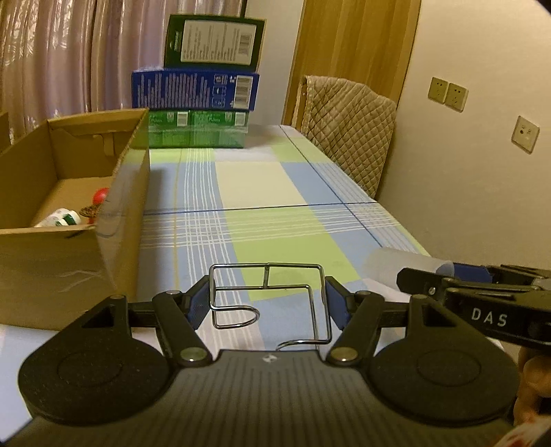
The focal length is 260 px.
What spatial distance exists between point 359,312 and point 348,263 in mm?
269

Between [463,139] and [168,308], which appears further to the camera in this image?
[463,139]

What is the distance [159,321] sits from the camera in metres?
0.075

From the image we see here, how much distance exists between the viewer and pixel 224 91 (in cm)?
51.0

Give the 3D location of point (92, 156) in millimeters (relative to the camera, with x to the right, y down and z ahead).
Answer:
(-331, -115, 387)

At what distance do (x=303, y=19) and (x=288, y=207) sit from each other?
63.3 centimetres

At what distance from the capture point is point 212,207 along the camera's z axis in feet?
1.315

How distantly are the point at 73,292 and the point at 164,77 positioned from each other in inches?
18.47

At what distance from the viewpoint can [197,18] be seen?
39.2cm

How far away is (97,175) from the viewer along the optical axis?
41.1cm

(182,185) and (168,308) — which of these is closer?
(168,308)

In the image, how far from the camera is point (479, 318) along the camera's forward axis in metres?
0.089

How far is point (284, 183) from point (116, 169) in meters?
0.350

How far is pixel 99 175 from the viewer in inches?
16.23

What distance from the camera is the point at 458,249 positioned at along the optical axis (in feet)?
2.374

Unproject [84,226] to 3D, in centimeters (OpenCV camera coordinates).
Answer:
(-11.8, 0.5, 13.2)

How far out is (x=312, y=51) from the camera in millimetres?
690

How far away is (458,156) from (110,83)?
173.2 cm

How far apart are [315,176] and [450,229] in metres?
0.603

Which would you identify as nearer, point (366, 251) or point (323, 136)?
point (366, 251)

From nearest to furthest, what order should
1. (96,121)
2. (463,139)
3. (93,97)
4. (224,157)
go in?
1. (96,121)
2. (224,157)
3. (463,139)
4. (93,97)

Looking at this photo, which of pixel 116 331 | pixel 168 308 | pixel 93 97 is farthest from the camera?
pixel 93 97

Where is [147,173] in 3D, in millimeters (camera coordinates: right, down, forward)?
(-215, -79, 413)
